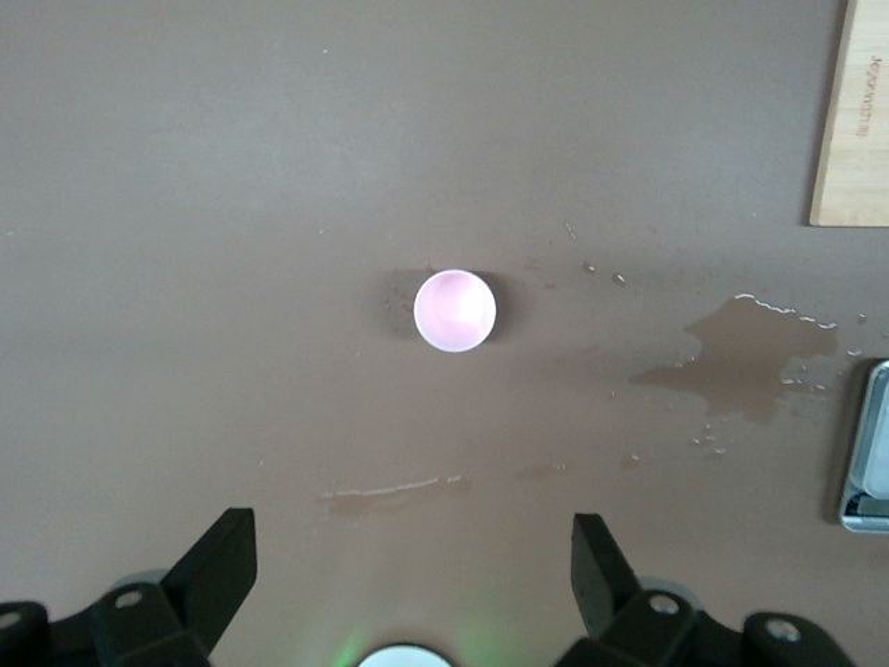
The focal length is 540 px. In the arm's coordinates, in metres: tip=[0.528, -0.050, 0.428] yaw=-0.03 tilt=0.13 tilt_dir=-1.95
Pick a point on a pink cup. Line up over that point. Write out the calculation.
Pink cup: at (454, 306)
Where the gripper would land: (456, 314)
Gap right in the picture ≈ -0.002 m
Gap up in the picture ≈ 0.009 m
Picture right, in the arm's axes = (cos(yaw), sin(yaw)) = (cos(-0.03), sin(-0.03)) = (1.000, -0.030)
Picture up, in the arm's axes = (-sin(yaw), cos(yaw)) = (0.030, 1.000)
Move = gap right * picture right + gap up * picture up = -0.002 * (1.000, -0.030) + 0.009 * (0.030, 1.000) = (-0.002, 0.009) m
Goal = tip + move = (0.528, -0.050) + (-0.002, 0.009) = (0.526, -0.041) m
Distance to move = sqrt((-0.002)^2 + 0.009^2) = 0.009 m
Already lined up (within 0.02 m)? 0.009 < 0.02, so yes
